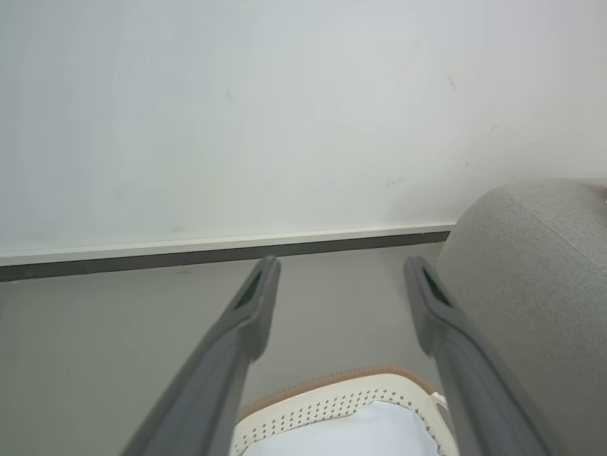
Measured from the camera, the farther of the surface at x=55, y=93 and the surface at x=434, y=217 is the surface at x=434, y=217.
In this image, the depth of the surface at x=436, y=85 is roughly 60.3 centimeters.
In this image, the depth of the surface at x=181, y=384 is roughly 6.5 centimeters.
